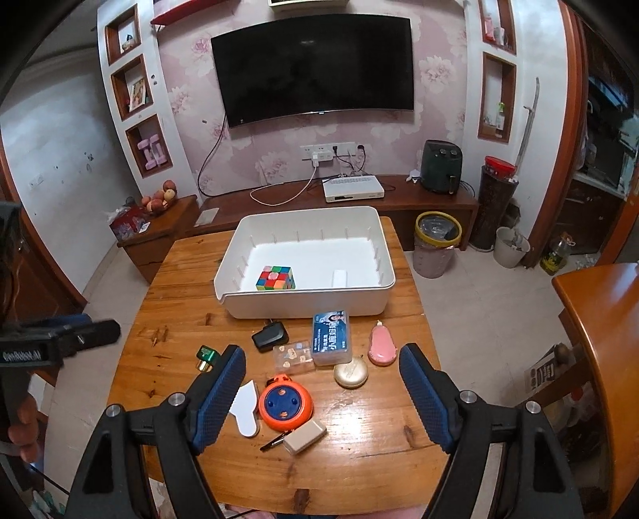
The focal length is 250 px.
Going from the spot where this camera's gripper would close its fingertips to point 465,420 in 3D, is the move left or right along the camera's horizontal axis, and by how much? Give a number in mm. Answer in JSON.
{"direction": "right", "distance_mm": 45}

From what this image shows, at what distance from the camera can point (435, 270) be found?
1.255 metres

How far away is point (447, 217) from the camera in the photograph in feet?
3.900

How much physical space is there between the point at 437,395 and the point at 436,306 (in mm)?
1241

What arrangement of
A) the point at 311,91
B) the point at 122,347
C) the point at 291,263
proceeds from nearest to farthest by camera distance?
the point at 291,263, the point at 311,91, the point at 122,347

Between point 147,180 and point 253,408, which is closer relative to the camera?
point 253,408

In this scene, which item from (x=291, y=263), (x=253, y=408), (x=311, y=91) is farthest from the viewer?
(x=311, y=91)

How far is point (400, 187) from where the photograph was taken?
4.364 feet

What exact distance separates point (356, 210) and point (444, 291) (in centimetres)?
95.0

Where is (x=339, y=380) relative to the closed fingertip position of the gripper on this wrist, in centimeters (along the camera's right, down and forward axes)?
(2.2, 10.8, 21.7)

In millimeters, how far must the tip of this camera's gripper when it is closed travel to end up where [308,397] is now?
224

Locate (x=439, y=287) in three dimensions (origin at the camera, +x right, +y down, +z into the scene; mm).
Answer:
(635, 27, 1262)

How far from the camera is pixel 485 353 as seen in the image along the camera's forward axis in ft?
3.185

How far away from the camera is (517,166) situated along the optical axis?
3.593 ft

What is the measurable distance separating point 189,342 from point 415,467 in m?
0.446

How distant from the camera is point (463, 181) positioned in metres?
1.356

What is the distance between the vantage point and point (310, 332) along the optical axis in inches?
16.56

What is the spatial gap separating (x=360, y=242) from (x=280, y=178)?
1121mm

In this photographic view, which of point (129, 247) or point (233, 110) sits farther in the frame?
point (129, 247)

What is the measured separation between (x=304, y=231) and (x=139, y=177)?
1.485 m

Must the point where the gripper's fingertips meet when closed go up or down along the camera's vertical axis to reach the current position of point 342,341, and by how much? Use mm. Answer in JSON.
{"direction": "down", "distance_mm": 49}

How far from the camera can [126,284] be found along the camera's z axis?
156.2 centimetres

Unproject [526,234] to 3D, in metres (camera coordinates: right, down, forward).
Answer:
(1.340, -0.317, 1.210)

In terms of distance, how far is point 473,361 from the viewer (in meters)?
0.957

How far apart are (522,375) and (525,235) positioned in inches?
36.36

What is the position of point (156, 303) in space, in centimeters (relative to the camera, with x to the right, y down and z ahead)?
(-40.4, 4.9, 49.8)
